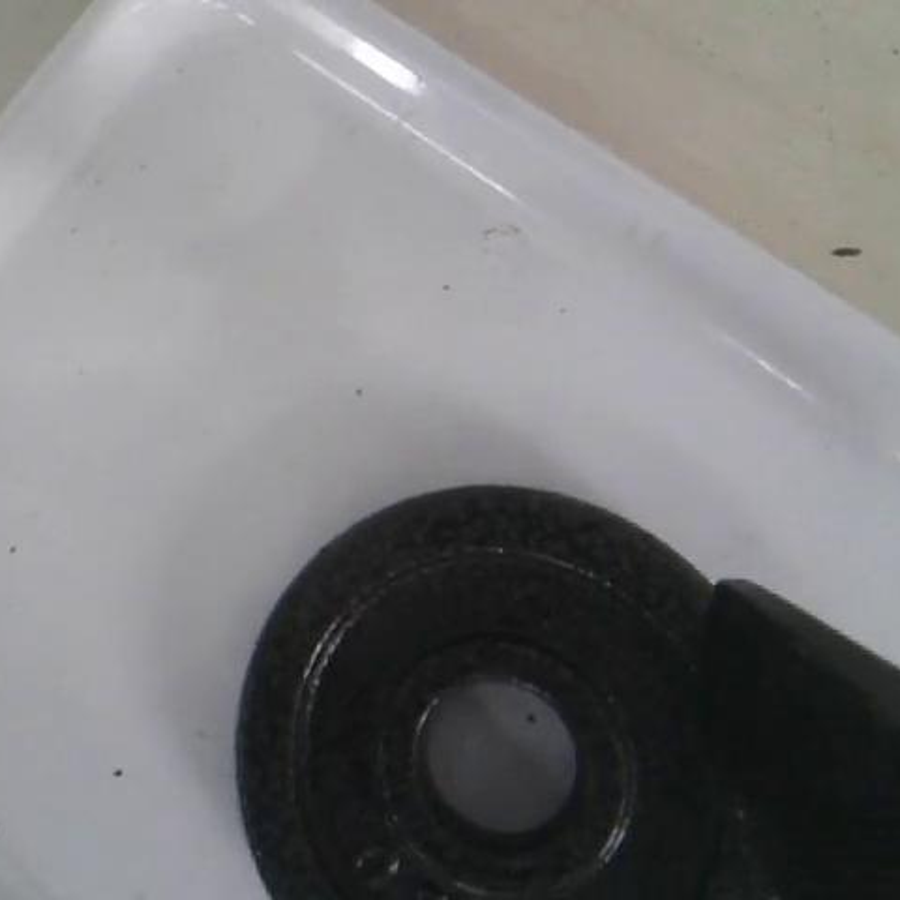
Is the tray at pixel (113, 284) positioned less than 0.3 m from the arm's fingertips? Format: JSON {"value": true}
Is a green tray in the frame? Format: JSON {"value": false}
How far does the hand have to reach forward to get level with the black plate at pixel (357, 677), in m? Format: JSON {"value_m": 0.034}
